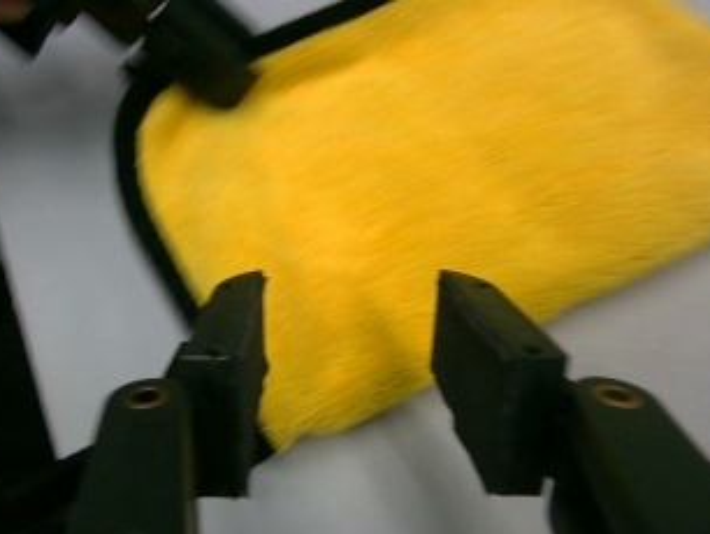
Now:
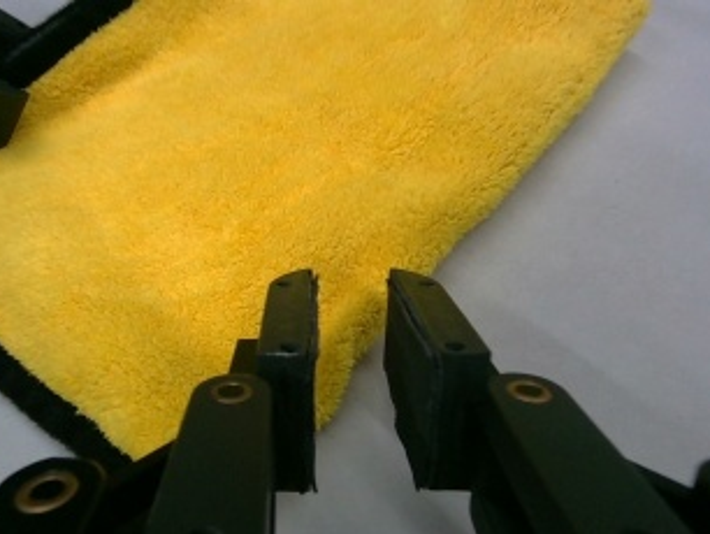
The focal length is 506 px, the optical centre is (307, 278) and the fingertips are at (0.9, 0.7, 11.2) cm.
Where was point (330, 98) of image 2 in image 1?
[500, 145]
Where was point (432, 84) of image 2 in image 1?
[600, 161]
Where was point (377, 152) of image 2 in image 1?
[523, 204]
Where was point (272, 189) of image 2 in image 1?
[423, 207]
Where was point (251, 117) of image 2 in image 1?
[426, 139]
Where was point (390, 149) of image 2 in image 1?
[537, 206]
